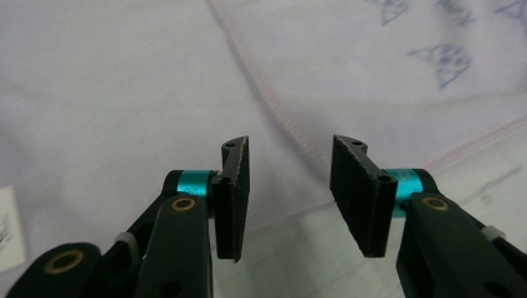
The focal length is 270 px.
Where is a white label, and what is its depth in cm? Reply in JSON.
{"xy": [16, 252], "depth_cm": 12.1}
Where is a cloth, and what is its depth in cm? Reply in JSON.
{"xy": [395, 73], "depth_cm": 15.0}
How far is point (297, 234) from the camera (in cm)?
11.7
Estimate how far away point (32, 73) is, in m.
0.17
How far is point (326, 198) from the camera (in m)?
0.12
